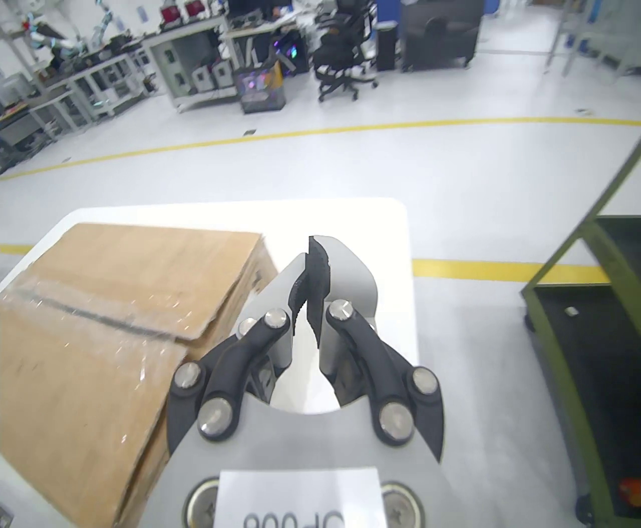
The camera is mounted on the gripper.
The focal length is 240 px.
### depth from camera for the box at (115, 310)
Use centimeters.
Roughly 21.2 cm

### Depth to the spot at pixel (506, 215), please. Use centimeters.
Roughly 117.9 cm

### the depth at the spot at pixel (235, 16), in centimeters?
Roughly 238.9 cm

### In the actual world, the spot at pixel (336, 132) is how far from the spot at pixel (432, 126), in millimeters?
Roughly 788 mm

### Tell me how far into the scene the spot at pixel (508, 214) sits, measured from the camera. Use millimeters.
Roughly 1177 mm

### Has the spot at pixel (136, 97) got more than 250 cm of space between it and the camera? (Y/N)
Y

